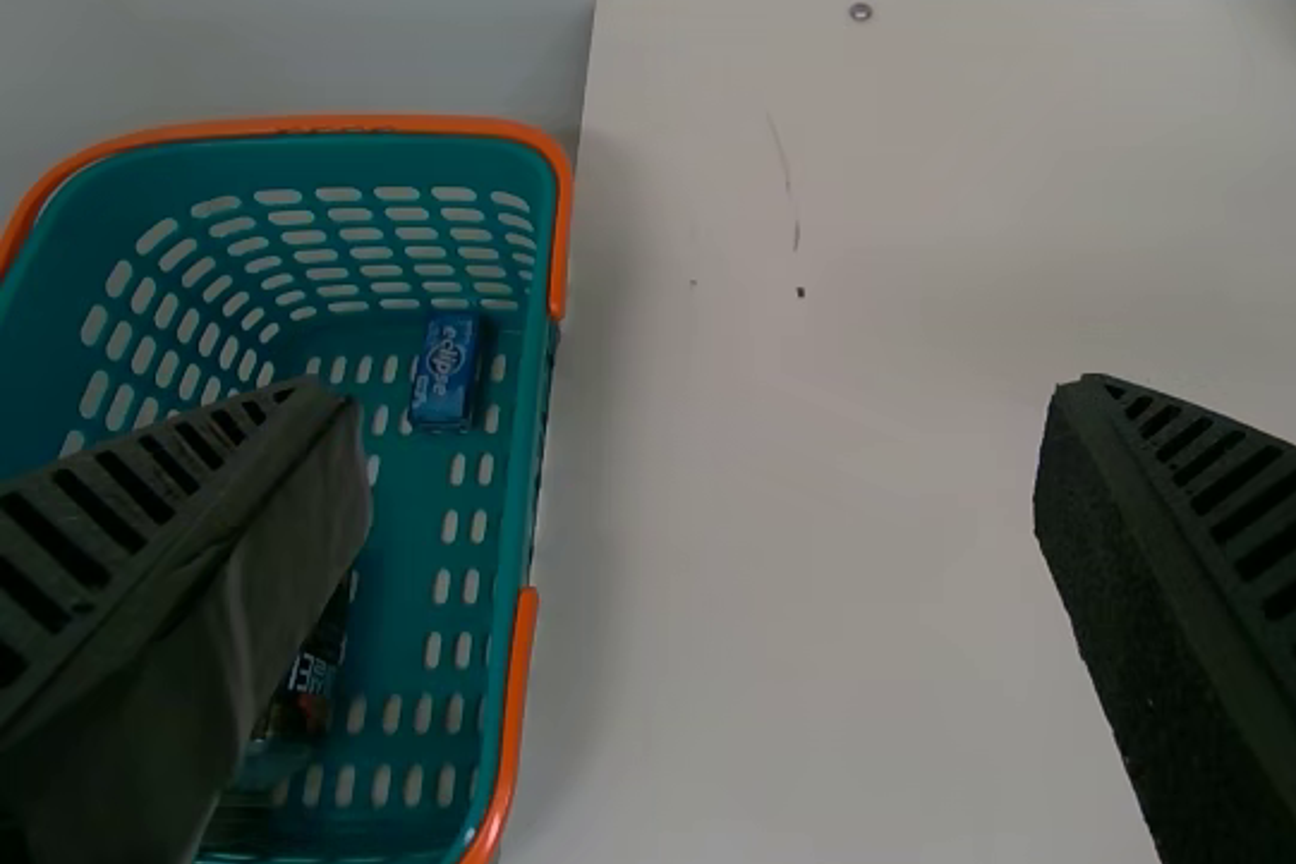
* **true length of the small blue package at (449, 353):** 79 millimeters
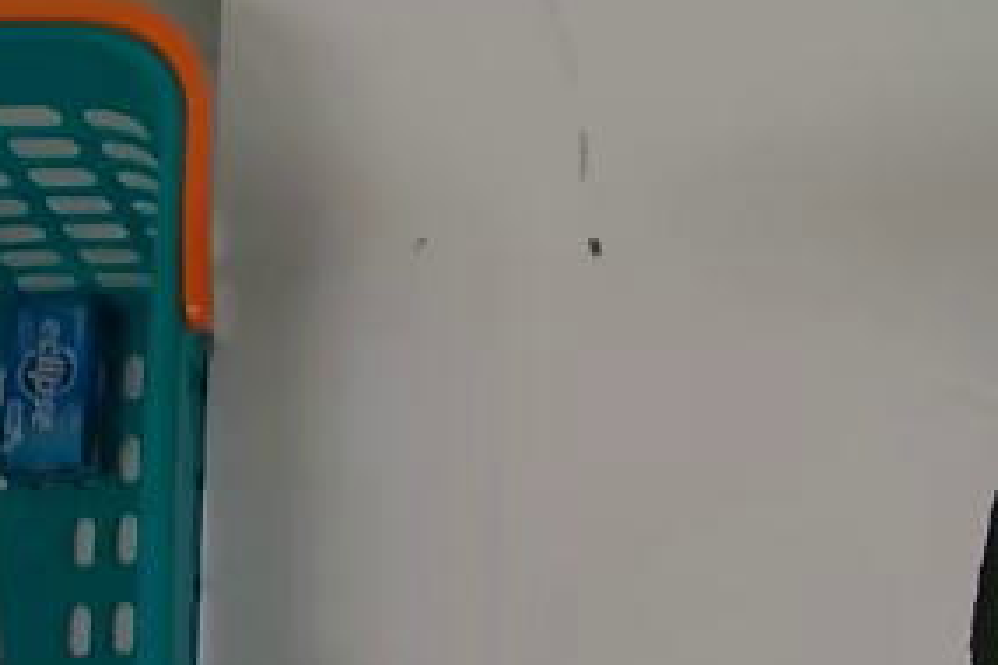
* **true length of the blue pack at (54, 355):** 78 millimeters
